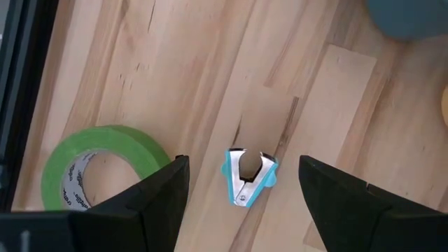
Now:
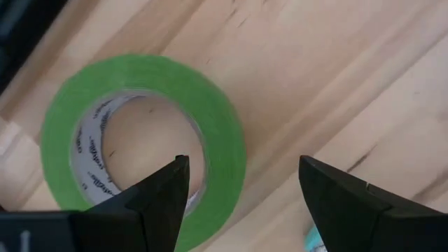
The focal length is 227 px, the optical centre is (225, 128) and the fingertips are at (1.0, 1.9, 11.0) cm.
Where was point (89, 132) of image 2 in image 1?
[72, 190]
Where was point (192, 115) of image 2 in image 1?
[124, 155]
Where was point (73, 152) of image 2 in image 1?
[65, 205]
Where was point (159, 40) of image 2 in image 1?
[91, 116]
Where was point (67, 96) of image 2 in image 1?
[49, 173]
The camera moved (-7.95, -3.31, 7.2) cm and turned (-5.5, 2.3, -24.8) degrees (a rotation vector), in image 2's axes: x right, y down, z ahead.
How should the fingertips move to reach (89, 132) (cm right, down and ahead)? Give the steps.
Same point in image 1: (72, 190)
Lens distortion: small
Corrected for the turn = (72, 190) rotated by (5.5, -2.3, 24.8) degrees = (52, 97)
Disparity in x = 52 - 89 = -37 px
Pixels from centre = 52 - 225 = -173 px
Depth = (focal length * move right - pixels from centre * move ahead) / disparity = (227 * (-7.95) - (-173) * 7.2) / (-37) = (-1804.65 - (-1245.6)) / (-37) = -559.05 / (-37) = 15.1 cm
Right of the camera = (x - centre x) * depth / focal length = (89 - 225) * 15.1 / 227 = -9.0 cm
Down from the camera = (y - centre y) * depth / focal length = (132 - 128) * 15.1 / 227 = 0.3 cm
Offset = (right, down, depth) - fingertips = (-9.0, 0.3, 15.1) - (1.0, 1.9, 11.0) = (-10.0, -1.6, 4.1) cm
Between the fingers? no
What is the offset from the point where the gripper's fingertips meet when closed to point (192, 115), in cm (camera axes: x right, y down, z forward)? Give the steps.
Same point in image 1: (124, 155)
Lens distortion: small
Corrected for the turn = (124, 155) rotated by (5.5, -2.3, 24.8) degrees = (115, 86)
Disparity in x = 115 - 192 = -77 px
Pixels from centre = 115 - 225 = -110 px
Depth = (focal length * move right - pixels from centre * move ahead) / disparity = (227 * (-7.95) - (-110) * 7.2) / (-77) = (-1804.65 - (-792)) / (-77) = -1012.65 / (-77) = 13.2 cm
Right of the camera = (x - centre x) * depth / focal length = (192 - 225) * 13.2 / 227 = -1.9 cm
Down from the camera = (y - centre y) * depth / focal length = (115 - 128) * 13.2 / 227 = -0.8 cm
Offset = (right, down, depth) - fingertips = (-1.9, -0.8, 13.2) - (1.0, 1.9, 11.0) = (-2.9, -2.7, 2.2) cm
Between the fingers? no
